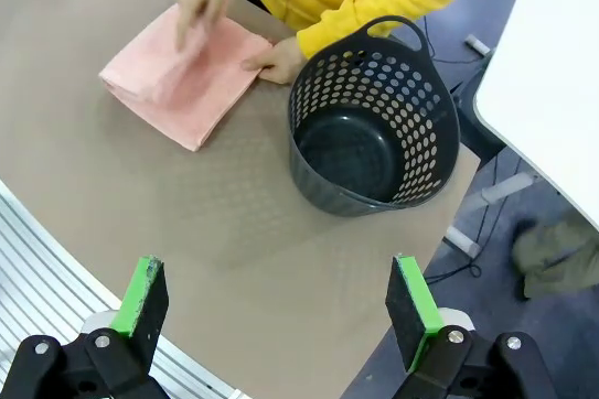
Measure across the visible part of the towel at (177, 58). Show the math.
Real size: about 20.5 cm
Endpoints: (143, 31), (233, 103)
Size in pixels = sqrt((233 - 143)^2 + (103 - 31)^2) = 115 px
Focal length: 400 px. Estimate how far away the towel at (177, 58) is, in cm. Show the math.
Depth = focal length * real size / size in pixels = 400 * 20.5 / 115 = 71.3 cm
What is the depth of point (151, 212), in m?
0.65
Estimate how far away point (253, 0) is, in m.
0.92
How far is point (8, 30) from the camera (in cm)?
74.9
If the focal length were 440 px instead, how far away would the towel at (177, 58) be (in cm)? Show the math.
Depth = focal length * real size / size in pixels = 440 * 20.5 / 115 = 78.4 cm
